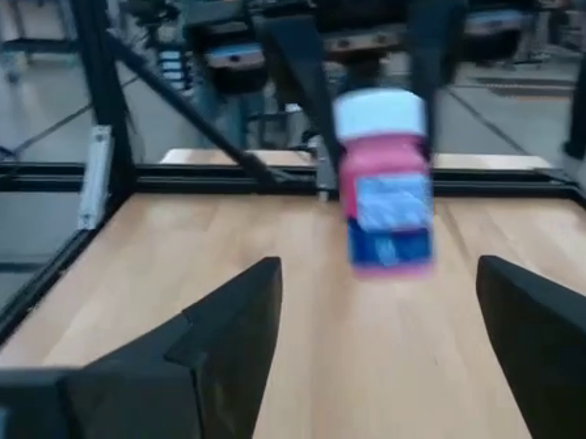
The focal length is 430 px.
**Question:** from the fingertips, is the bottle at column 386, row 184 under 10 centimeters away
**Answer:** yes

